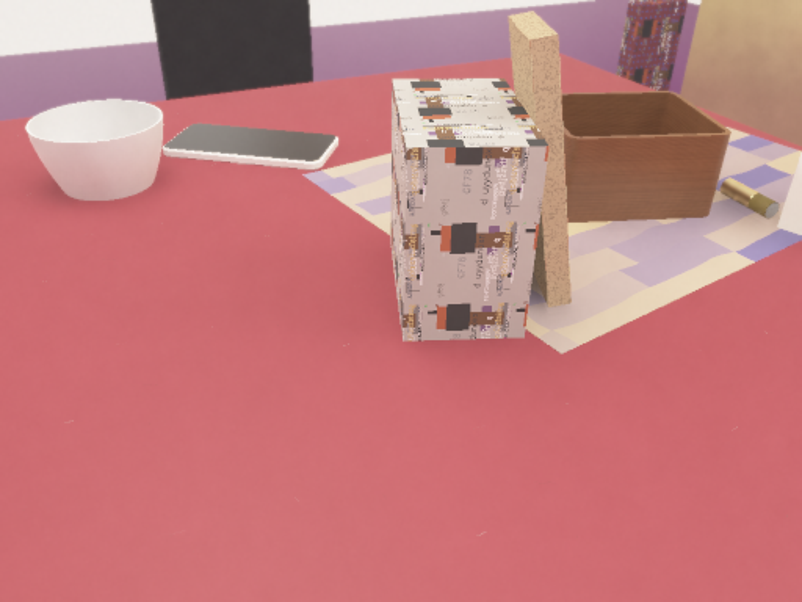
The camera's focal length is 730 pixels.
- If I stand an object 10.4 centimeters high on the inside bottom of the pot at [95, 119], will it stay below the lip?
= No.
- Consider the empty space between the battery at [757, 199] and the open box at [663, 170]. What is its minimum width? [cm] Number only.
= 2.4
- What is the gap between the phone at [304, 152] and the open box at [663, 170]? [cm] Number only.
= 17.7
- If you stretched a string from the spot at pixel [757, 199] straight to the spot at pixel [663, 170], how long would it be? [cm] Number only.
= 9.1
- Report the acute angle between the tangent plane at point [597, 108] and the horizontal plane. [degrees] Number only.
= 90
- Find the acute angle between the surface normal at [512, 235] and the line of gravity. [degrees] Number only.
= 90
